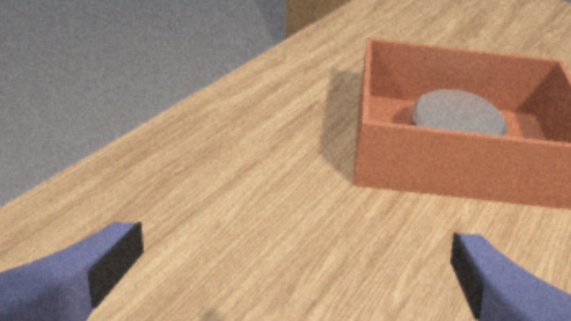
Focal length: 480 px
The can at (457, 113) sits 40.6 cm from the camera.
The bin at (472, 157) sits 35.3 cm from the camera.
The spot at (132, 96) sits 190.1 cm from the camera.
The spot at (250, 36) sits 226.7 cm from the camera.
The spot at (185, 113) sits 46.3 cm from the camera.
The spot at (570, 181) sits 35.4 cm from the camera.
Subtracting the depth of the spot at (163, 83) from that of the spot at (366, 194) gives -158.2 cm.
